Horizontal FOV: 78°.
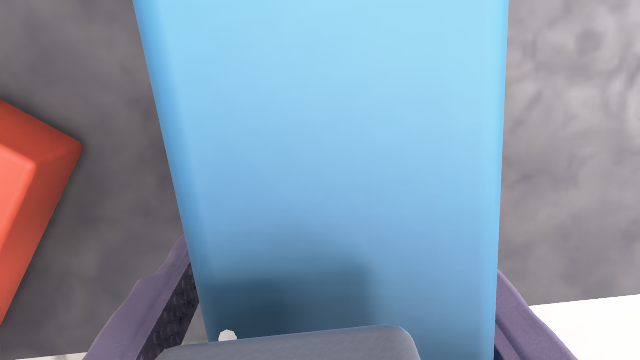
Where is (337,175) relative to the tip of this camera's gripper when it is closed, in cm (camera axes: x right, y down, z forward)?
(0.7, -2.4, -11.1)

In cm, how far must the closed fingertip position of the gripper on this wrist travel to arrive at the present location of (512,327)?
9.1

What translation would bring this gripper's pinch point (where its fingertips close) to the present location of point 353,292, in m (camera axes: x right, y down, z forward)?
(0.010, -0.005, -0.105)

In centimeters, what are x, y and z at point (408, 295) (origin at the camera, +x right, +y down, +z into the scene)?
(1.4, 1.8, 6.3)

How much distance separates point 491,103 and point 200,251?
0.153 ft

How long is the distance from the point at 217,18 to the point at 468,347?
0.207 ft

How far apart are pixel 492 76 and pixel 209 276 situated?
50 mm

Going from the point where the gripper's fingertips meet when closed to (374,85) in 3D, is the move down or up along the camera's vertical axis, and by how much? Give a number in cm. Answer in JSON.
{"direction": "up", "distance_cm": 3.5}

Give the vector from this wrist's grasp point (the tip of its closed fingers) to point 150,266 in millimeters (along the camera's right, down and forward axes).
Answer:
(-134, 48, 159)

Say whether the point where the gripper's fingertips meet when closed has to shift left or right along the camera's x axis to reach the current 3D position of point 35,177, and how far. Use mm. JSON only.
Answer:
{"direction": "left", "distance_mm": 171}

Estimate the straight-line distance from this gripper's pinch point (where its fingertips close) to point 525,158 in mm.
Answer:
220

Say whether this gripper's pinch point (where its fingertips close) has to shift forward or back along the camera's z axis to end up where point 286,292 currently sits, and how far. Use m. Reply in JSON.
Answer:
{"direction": "back", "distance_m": 0.105}

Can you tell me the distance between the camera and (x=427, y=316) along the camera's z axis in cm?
6.4

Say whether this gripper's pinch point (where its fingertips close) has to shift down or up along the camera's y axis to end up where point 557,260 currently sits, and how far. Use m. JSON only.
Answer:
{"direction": "down", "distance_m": 0.045}

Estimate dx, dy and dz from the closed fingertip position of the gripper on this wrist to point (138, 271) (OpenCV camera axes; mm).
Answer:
(-144, 52, 160)

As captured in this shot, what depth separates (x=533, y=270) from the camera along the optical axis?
1.113 ft

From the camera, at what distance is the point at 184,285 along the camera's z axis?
0.128m

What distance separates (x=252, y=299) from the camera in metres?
0.062

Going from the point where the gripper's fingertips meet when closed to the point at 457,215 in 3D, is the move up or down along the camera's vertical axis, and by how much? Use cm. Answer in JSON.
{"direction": "up", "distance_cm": 1.8}

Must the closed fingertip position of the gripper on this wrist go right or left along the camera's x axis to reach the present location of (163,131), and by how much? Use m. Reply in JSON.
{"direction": "left", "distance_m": 0.018}
